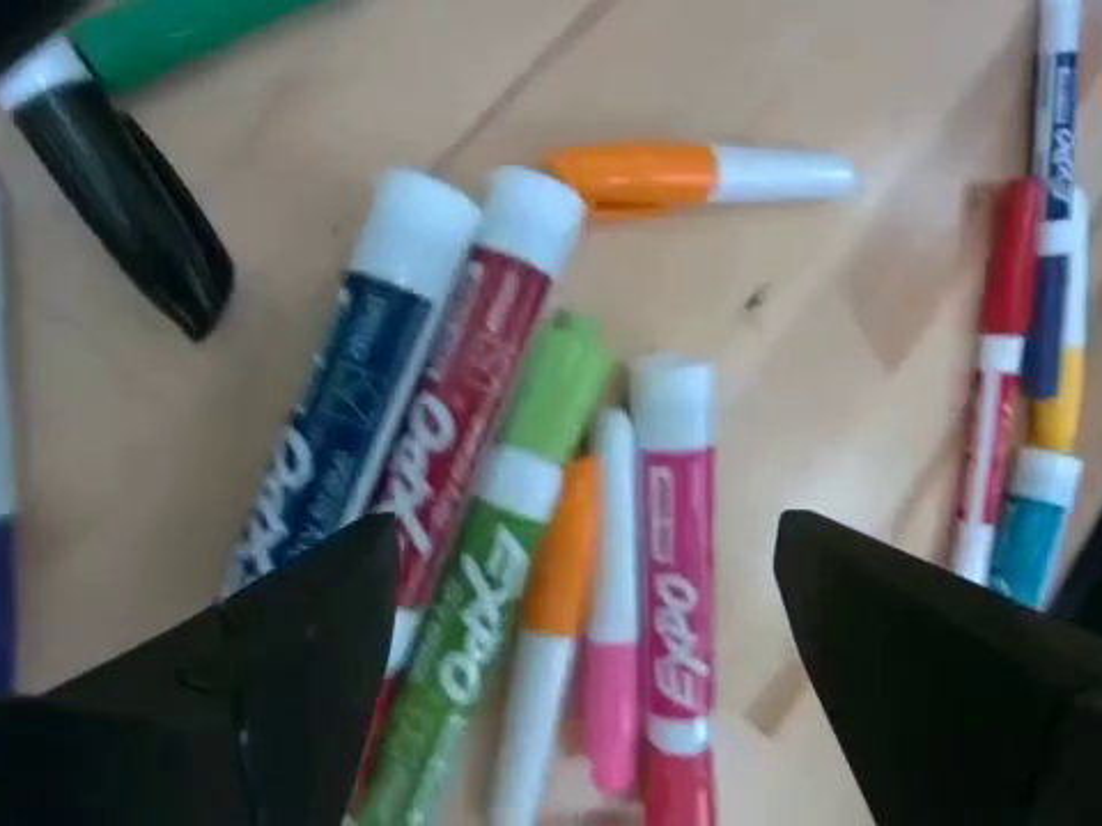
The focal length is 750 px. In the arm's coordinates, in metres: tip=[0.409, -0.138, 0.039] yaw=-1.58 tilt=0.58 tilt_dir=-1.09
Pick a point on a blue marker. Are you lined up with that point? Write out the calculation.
Blue marker: at (331, 450)
Where the gripper would land: (478, 502)
Error right in the picture ≈ -0.029 m
Error up in the picture ≈ 0.013 m
Picture right, in the arm's axes = (cos(yaw), sin(yaw)) = (cos(-1.58), sin(-1.58)) = (-0.009, -1.000)
Picture up, in the arm's axes = (-sin(yaw), cos(yaw)) = (1.000, -0.009)
Move = error right · picture right + error up · picture up = -0.029 · (-0.009, -1.000) + 0.013 · (1.000, -0.009) = (0.013, 0.029) m
Target = tip + move = (0.409, -0.138) + (0.013, 0.029) = (0.422, -0.109) m
Distance to move = √(0.013² + 0.029²) = 0.032 m
Lined up (within 0.02 m)? 0.032 ≥ 0.02, so no
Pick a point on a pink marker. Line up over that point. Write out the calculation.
Pink marker: at (673, 393)
Where the gripper would land: (478, 502)
Error right in the picture ≈ 0.045 m
Error up in the picture ≈ 0.020 m
Picture right, in the arm's axes = (cos(yaw), sin(yaw)) = (cos(-1.58), sin(-1.58)) = (-0.009, -1.000)
Picture up, in the arm's axes = (-sin(yaw), cos(yaw)) = (1.000, -0.009)
Move = error right · picture right + error up · picture up = 0.045 · (-0.009, -1.000) + 0.020 · (1.000, -0.009) = (0.020, -0.045) m
Target = tip + move = (0.409, -0.138) + (0.020, -0.045) = (0.429, -0.183) m
Distance to move = √(0.020² + (-0.045)²) = 0.049 m
Lined up already (within 0.02 m)? 0.049 ≥ 0.02, so no
